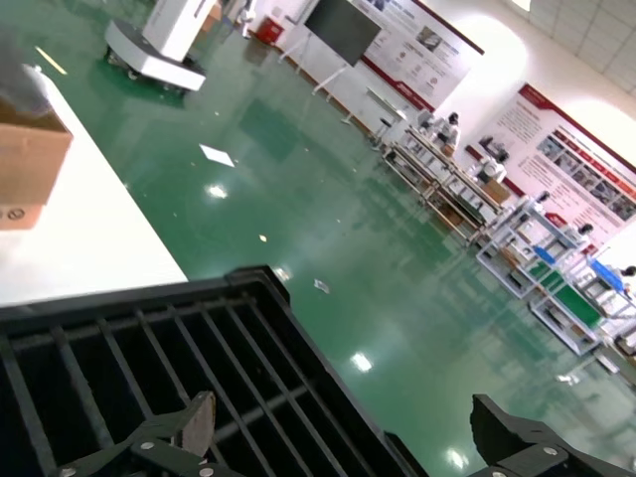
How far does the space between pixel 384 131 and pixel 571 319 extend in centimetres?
442.1

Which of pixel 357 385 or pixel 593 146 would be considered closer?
pixel 357 385

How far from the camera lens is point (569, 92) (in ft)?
20.464

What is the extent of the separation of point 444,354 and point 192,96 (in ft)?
10.000

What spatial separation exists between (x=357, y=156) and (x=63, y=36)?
4.120 meters

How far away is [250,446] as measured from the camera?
369 millimetres

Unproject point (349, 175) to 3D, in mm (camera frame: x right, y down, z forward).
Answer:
(370, -832, 4946)

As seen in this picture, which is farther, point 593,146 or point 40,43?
point 593,146

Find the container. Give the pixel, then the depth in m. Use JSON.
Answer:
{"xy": [149, 348], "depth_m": 0.387}

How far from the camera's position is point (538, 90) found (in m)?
6.401

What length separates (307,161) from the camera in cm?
426.9

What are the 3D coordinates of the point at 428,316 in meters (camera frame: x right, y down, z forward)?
(0.901, 0.625, 3.225)

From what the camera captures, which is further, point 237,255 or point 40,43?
point 40,43

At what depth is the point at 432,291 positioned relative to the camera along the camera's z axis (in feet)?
12.265

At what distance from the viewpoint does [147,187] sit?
6.792ft

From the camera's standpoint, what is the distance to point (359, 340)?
2288 millimetres

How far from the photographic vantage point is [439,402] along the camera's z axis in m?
2.350

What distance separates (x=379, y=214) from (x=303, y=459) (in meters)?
4.186
